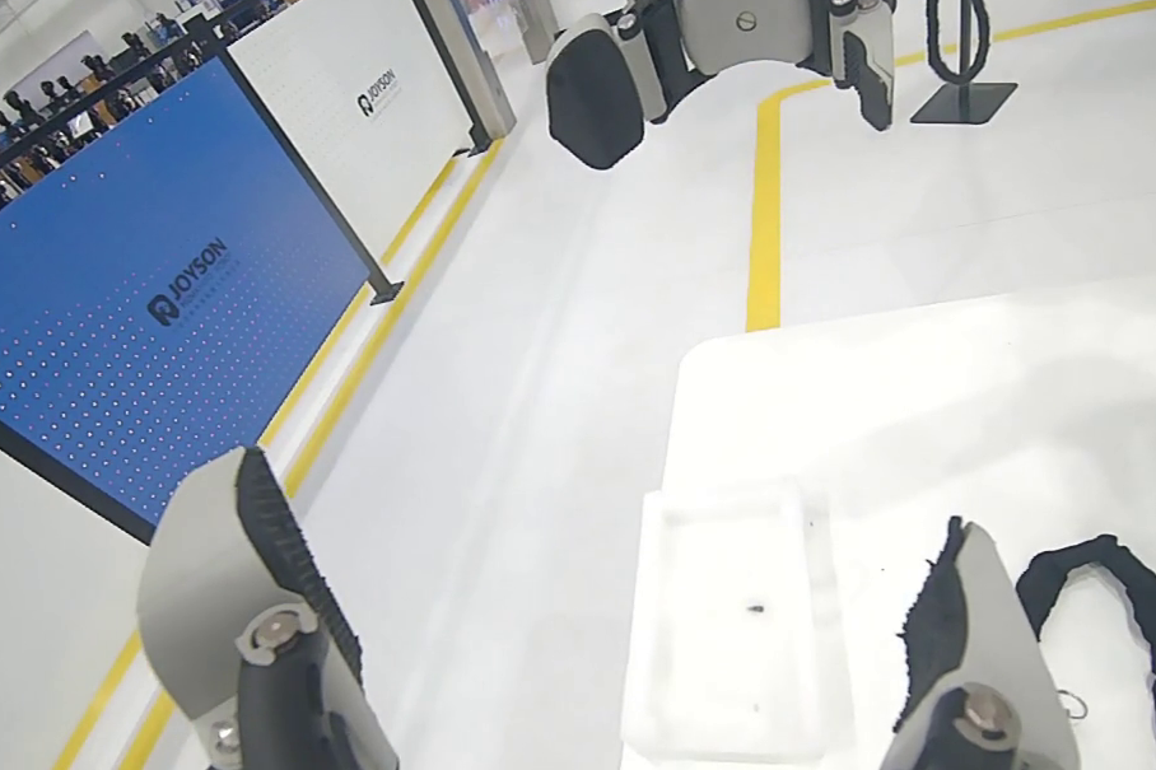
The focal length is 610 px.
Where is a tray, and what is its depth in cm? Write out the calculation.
Pixel: (663, 556)
Opposite edges: (737, 489), (737, 763)
Span in pixels = 763 - 489 = 274 px
Actual span ≈ 25.3 cm
Distance from the camera = focal length × actual span / span in pixels = 610 × 25.3 / 274 = 56.3 cm
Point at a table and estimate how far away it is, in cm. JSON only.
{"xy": [965, 409], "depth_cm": 63.1}
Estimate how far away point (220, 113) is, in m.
2.096
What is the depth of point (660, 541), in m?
0.619
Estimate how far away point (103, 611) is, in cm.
170.4
